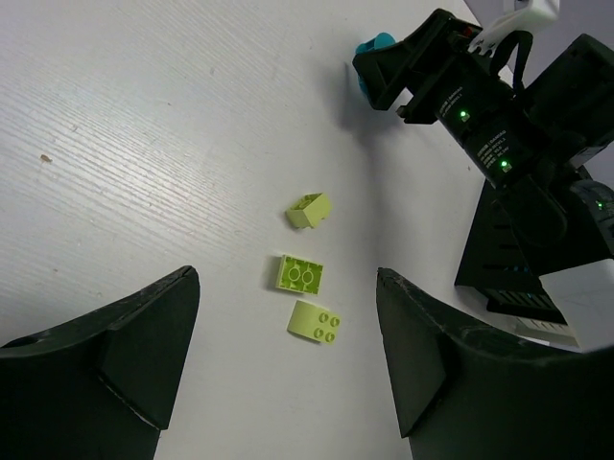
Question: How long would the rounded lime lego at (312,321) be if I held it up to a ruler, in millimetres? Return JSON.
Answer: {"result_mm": 50}

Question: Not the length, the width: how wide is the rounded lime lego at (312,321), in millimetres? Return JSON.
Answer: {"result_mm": 32}

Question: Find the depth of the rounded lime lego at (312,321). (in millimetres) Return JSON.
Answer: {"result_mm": 374}

